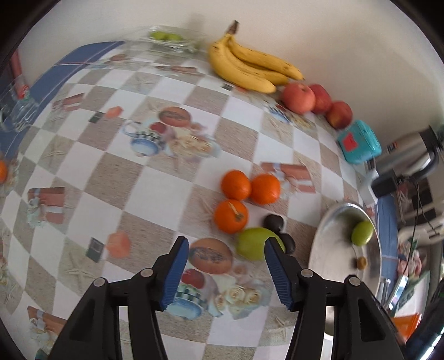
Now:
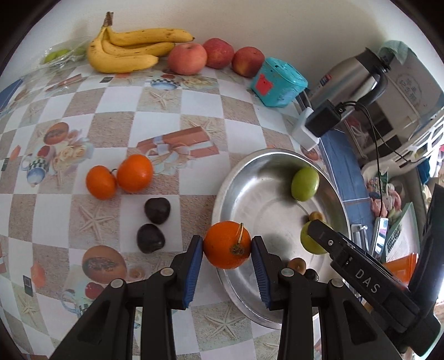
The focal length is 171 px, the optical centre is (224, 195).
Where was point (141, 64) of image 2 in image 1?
[260, 87]
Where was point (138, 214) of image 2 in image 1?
[255, 223]
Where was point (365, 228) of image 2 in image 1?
[389, 282]
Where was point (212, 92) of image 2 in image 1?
[313, 136]
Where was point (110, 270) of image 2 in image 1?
[216, 263]
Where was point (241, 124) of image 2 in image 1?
[331, 173]
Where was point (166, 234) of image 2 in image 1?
hidden
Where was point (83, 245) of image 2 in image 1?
[196, 233]
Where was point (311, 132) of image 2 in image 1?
[374, 193]
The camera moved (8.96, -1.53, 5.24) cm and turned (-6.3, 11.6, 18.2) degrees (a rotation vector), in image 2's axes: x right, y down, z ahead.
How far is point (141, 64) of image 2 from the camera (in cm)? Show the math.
Same point in image 1: (260, 87)
Lens distortion: too large to triangulate
Estimated depth ≈ 20.3 cm
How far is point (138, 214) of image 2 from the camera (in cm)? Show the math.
Same point in image 1: (255, 223)
Lens distortion: too large to triangulate
Estimated depth ≈ 16.0 cm
